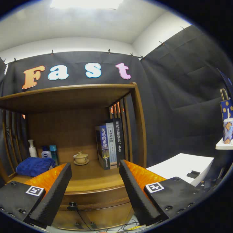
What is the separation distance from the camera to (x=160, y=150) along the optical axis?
4.306ft

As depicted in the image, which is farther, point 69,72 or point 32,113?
point 69,72

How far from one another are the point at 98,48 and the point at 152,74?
98.3 centimetres

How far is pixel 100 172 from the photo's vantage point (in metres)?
0.433

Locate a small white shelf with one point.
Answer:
(230, 145)

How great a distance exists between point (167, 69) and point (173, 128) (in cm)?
90.3

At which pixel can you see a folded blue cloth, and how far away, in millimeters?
(34, 166), 338 millimeters

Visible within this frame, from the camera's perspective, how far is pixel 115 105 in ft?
2.013

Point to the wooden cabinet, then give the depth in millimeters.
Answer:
[65,136], 618 millimeters

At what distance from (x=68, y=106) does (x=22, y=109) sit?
0.912 ft

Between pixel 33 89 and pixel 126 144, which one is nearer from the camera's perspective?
pixel 126 144

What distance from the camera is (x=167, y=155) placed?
3.934 feet

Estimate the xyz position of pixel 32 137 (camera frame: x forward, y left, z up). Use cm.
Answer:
(52.8, 55.1, -16.1)

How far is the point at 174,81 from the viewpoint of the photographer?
45.52 inches

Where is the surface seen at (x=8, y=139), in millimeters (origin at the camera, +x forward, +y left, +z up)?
(303, 519, -129)

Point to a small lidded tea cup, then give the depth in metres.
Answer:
[80, 158], 0.535 metres

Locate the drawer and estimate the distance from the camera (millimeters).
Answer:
(94, 197), 268 millimeters

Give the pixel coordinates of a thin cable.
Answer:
[81,218]

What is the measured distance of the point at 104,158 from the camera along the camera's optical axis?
47.2 cm

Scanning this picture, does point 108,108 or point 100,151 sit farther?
point 108,108

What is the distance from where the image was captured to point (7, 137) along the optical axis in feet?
0.982

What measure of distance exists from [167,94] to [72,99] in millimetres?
1242

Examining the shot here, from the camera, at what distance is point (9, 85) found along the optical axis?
2.135ft
